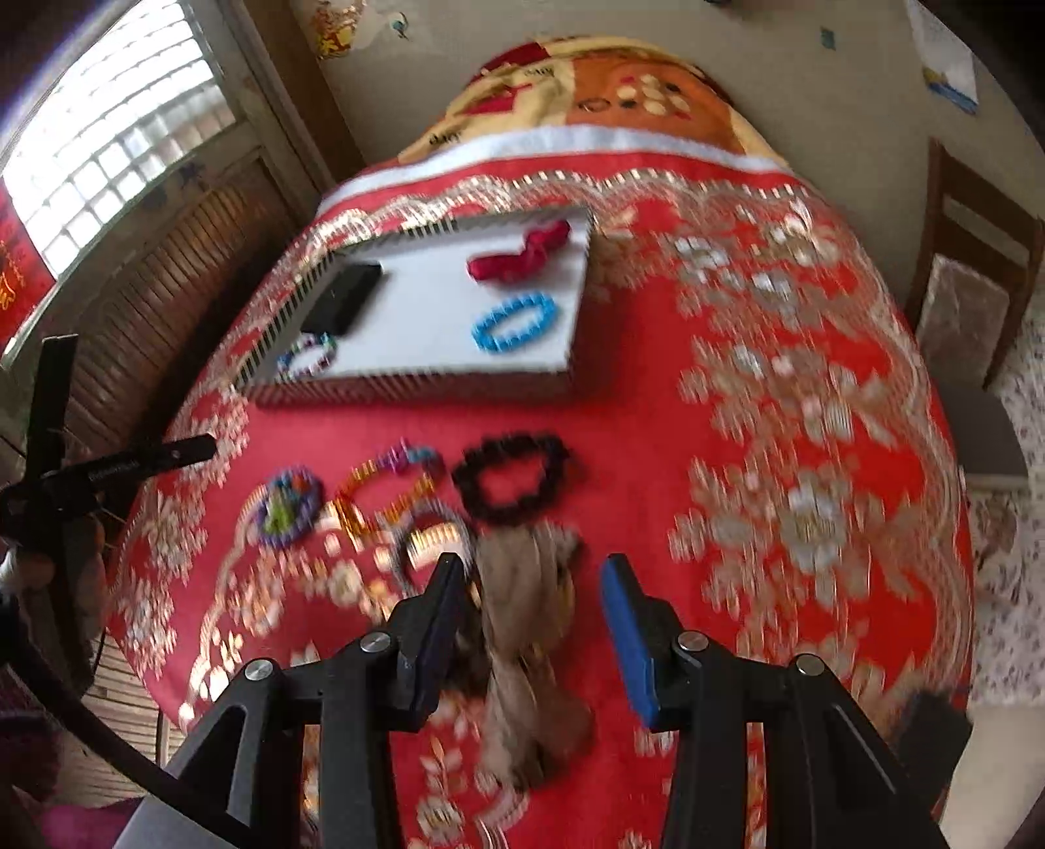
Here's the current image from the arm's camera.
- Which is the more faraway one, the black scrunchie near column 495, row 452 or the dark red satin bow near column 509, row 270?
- The dark red satin bow.
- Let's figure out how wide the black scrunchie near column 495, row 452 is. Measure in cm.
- 6.9 centimetres.
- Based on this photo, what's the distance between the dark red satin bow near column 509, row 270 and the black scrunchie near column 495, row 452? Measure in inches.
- 6.9 inches.
